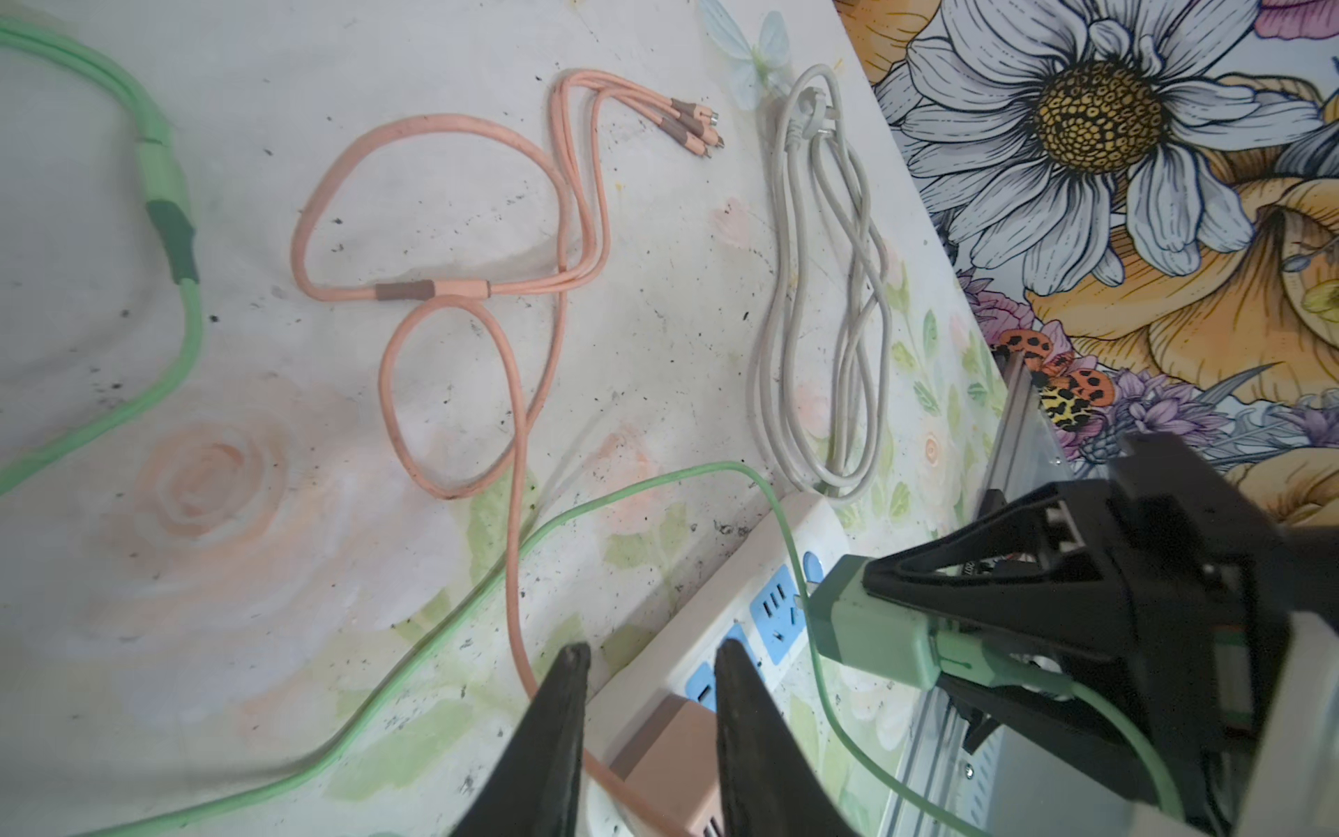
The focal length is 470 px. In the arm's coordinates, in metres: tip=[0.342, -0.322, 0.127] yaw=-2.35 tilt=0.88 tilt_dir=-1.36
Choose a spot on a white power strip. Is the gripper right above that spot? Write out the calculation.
White power strip: pixel (746, 602)
Where the gripper would land: (489, 601)
Error right in the image ≈ 0.116 m
Error up in the image ≈ -0.008 m
Image right, in the arm's axes = (cos(yaw), sin(yaw)) = (cos(-2.35), sin(-2.35)) = (-0.703, -0.711)
Image up, in the arm's axes = (-sin(yaw), cos(yaw)) = (0.711, -0.703)
Move = error right · image right + error up · image up = 0.116 · (-0.703, -0.711) + (-0.008) · (0.711, -0.703) = (-0.087, -0.077) m
Target = tip + move = (0.342, -0.322) + (-0.087, -0.077) = (0.255, -0.399) m
Length of the move = √((-0.087)² + (-0.077)²) = 0.116 m
Lined up (within 0.02 m)? 0.116 ≥ 0.02, so no
